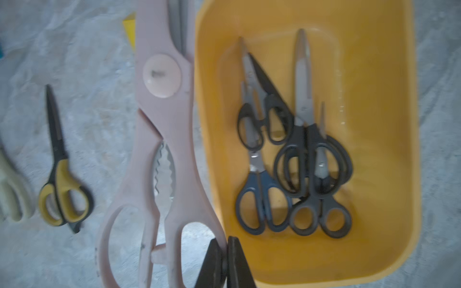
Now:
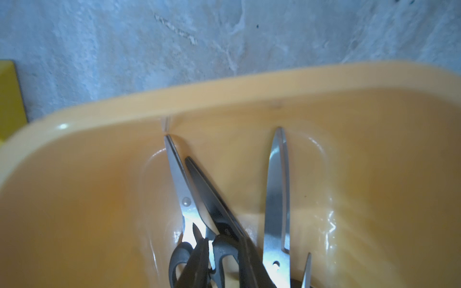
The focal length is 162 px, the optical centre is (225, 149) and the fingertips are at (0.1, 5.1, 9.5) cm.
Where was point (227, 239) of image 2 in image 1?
[273, 95]
